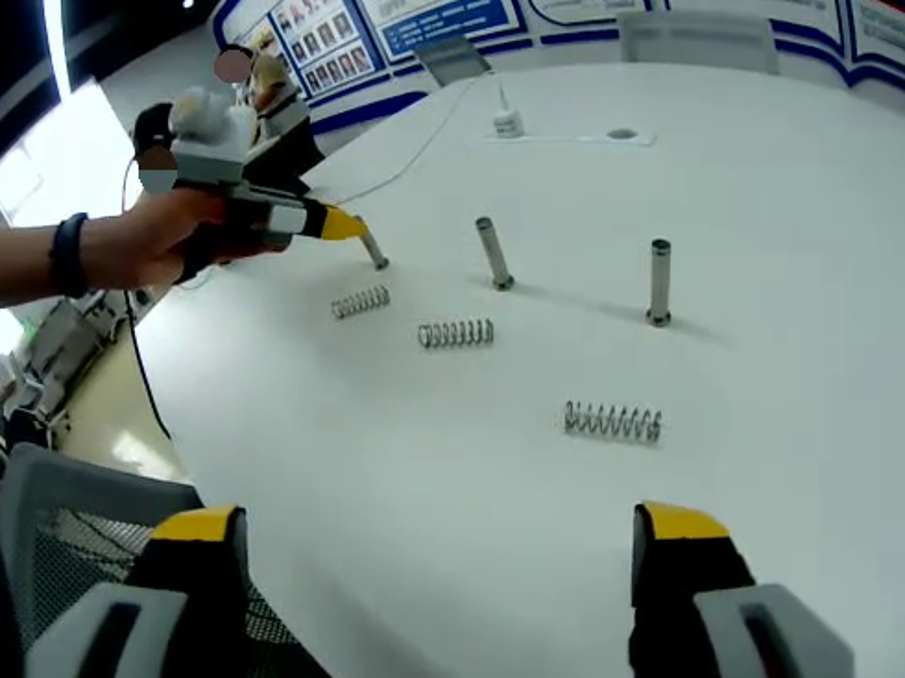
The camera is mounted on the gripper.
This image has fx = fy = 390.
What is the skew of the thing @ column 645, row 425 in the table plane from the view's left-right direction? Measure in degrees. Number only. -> 21
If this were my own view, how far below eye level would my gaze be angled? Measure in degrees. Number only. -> 43
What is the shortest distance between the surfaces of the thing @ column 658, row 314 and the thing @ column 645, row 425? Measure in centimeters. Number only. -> 6.2
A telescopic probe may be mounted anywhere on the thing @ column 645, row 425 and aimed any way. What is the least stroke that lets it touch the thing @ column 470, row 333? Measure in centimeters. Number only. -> 7.5
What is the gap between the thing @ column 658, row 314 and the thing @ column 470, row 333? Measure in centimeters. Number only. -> 10.1
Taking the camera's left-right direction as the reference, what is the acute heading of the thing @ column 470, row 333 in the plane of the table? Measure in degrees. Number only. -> 6
